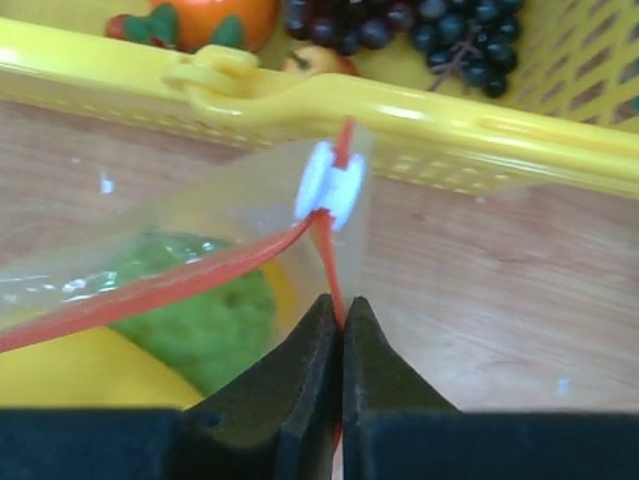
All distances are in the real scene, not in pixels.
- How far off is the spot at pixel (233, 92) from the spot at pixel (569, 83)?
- That's roughly 18.5 cm.
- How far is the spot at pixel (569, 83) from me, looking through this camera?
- The spot at pixel (569, 83) sits about 27.2 cm away.
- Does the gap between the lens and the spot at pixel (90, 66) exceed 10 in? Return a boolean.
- false
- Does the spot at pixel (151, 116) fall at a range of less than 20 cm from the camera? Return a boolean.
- false
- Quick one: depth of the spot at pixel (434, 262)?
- I'd say 38.6 cm.
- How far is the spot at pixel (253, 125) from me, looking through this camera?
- Looks like 16.0 cm.
